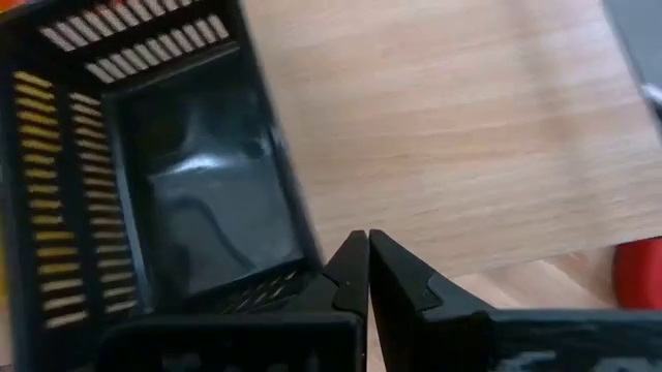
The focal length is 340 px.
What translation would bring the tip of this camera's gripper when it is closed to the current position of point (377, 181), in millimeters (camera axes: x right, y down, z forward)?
(9, -21, 60)

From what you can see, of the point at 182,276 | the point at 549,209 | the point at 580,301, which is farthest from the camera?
the point at 580,301

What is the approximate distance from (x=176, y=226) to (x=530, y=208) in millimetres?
180

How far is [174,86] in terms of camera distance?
0.195 meters

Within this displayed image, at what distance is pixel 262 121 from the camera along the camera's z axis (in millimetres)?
183

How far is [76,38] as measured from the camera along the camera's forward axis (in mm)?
162

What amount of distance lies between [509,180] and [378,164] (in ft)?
0.207

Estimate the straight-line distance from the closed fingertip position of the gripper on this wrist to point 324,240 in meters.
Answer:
0.060

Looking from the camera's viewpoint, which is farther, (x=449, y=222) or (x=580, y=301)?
(x=580, y=301)

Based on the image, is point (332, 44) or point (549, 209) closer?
point (549, 209)

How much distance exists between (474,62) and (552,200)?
0.080 metres

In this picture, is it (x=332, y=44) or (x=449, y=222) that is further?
(x=332, y=44)

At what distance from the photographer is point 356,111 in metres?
0.178

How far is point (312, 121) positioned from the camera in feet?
0.591

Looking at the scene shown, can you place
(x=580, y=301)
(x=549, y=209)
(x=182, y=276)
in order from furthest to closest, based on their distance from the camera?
(x=580, y=301) → (x=182, y=276) → (x=549, y=209)

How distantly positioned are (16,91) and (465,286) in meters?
0.321

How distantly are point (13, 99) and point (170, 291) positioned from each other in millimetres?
114

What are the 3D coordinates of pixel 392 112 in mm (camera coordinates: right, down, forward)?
(29, -38, 175)

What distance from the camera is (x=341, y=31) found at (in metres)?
0.189

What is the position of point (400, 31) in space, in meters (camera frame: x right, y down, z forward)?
(0.035, -0.085, 0.184)

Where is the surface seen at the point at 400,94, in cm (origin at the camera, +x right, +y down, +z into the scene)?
(3.3, -4.8, 17.7)

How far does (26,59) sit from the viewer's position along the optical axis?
15.8 centimetres

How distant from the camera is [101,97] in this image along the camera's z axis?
0.641 feet

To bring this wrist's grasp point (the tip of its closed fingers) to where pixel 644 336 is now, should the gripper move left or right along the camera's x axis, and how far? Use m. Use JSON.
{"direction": "right", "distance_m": 0.021}

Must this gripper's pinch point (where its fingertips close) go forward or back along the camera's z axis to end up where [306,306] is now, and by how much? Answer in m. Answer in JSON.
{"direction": "back", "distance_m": 0.049}

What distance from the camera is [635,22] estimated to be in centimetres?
16.8
